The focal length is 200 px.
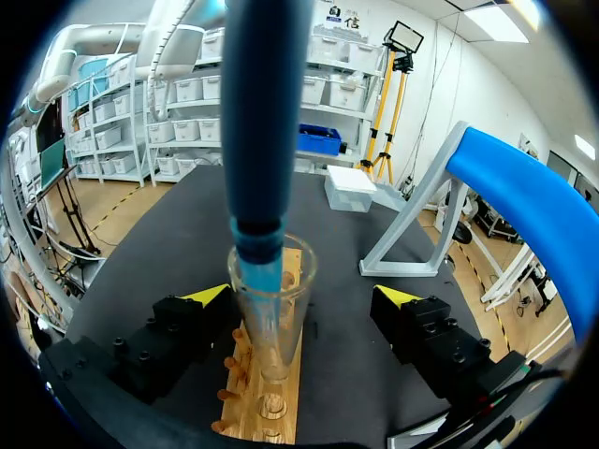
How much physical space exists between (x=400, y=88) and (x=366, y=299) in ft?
6.270

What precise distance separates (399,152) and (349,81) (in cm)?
127.6

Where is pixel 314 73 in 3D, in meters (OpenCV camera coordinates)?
(0.115, -1.466, 1.605)

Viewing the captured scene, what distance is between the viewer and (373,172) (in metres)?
2.130

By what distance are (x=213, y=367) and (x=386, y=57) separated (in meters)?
1.959

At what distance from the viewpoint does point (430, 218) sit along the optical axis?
6.909ft

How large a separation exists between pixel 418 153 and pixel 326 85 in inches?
60.16

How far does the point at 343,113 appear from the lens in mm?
1450

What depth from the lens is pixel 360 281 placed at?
298mm

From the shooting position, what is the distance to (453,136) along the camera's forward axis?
178 millimetres

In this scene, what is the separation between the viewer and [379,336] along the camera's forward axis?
0.217 metres

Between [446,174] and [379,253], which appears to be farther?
[379,253]

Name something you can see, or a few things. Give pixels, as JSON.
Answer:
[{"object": "test tube", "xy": [271, 328]}]

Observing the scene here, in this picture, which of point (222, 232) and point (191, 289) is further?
point (222, 232)

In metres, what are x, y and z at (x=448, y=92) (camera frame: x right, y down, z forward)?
(1.856, -1.614, 1.609)

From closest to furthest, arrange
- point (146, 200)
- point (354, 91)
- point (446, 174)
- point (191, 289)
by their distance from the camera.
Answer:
point (446, 174)
point (191, 289)
point (354, 91)
point (146, 200)

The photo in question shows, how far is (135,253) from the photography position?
0.263m

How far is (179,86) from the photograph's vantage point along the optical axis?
131.7cm
